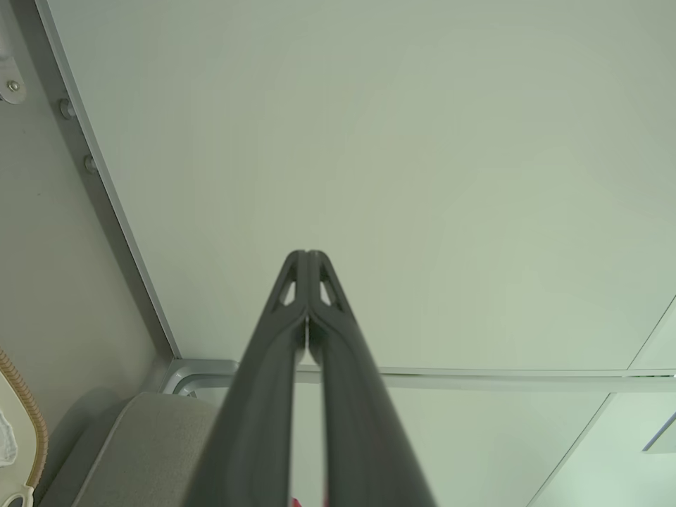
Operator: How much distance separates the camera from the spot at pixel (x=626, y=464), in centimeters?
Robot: Its depth is about 112.3 centimeters.
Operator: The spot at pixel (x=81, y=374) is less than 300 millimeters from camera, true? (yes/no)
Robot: No.
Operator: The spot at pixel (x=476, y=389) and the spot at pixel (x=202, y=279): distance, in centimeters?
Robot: Best guess: 72.0 centimeters.
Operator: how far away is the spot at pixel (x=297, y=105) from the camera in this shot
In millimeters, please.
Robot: Roughly 532 millimeters from the viewpoint.
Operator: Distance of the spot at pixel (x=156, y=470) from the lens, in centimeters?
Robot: Approximately 51.8 centimeters.
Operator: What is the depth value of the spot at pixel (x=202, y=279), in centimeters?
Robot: Estimated at 74.2 centimeters.
